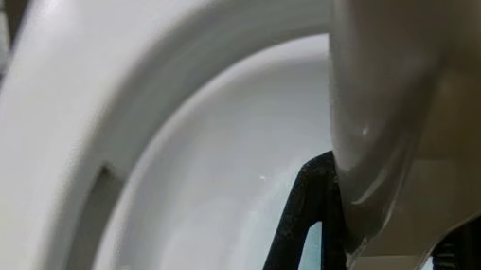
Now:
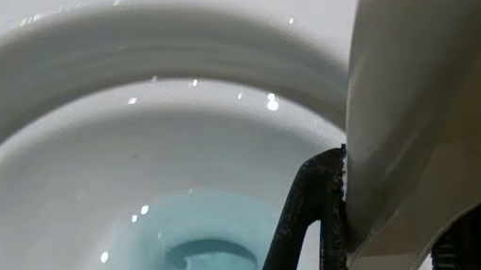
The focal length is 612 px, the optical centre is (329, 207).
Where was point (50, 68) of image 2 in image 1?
[301, 2]
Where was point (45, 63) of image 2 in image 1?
out of view
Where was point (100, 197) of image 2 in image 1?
[300, 130]
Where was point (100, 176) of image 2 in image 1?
[307, 110]
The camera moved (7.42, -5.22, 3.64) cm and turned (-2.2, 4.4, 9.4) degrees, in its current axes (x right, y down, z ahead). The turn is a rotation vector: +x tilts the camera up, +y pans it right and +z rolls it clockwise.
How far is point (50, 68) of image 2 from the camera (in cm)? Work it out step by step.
Match in image 1: (301, 2)
Lens distortion: small
Without the rotation = (301, 2) rotated by (2.2, -4.4, -9.4) degrees = (217, -15)
Parallax in x = 217 - 50 = 167 px
Pixels from centre = 217 - 329 = -112 px
Depth = (focal length × move right - pixels from centre × move ahead) / parallax = (612 × 7.42 - (-112) × 3.64) / 167 = (4541.04 - (-407.68)) / 167 = 4948.72 / 167 = 29.6 cm
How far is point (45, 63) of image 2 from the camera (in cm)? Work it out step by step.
Match in image 1: out of view, so can't triangulate
Estimated depth ≈ 28.7 cm
